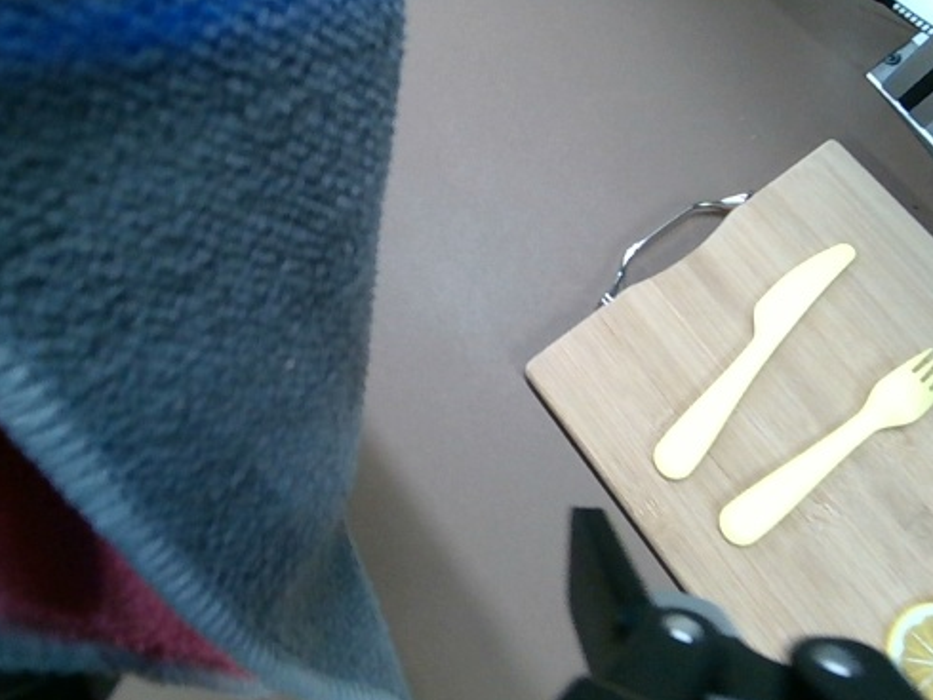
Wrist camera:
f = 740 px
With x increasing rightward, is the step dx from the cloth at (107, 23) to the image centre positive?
Yes
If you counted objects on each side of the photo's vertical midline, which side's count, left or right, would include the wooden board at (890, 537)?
Right
